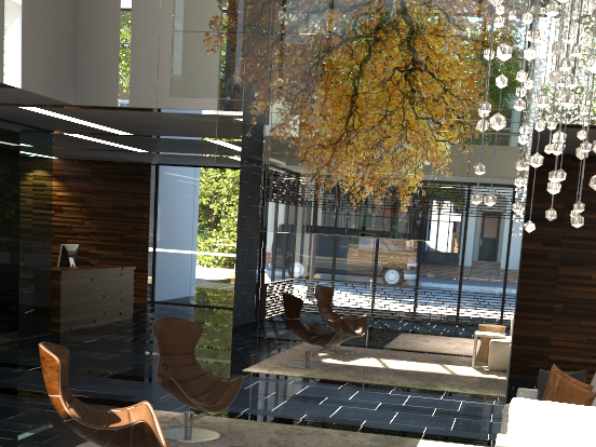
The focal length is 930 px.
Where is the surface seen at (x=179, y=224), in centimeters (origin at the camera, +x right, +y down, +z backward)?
(-241, 5, -1935)

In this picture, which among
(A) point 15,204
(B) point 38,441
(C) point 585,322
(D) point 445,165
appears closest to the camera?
(B) point 38,441

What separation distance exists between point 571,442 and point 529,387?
6452 millimetres

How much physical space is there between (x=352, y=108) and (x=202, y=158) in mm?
8672

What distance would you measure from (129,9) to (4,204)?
11.6 feet

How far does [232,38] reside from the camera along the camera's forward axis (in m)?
8.63

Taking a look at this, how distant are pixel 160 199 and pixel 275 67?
11271mm

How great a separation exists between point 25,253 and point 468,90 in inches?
270

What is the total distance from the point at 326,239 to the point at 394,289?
842mm

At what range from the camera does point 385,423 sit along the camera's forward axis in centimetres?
832

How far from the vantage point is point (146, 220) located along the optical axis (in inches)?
755

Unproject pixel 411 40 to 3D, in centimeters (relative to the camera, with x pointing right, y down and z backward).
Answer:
(96, -150, -826)

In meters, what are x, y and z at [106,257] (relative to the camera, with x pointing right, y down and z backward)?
(-3.93, 0.72, -19.34)

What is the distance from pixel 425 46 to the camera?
823 cm

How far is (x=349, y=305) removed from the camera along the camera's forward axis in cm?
927

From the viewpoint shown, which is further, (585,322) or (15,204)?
(15,204)

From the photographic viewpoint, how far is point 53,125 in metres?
12.5

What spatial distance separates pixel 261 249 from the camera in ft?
31.1

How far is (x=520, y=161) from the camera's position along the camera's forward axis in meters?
3.20

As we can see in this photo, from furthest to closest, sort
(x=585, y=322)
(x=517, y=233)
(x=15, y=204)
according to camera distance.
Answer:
(x=15, y=204)
(x=585, y=322)
(x=517, y=233)

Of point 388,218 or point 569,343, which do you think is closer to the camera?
point 388,218

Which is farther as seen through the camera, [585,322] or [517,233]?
[585,322]

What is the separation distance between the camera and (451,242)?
9050 mm
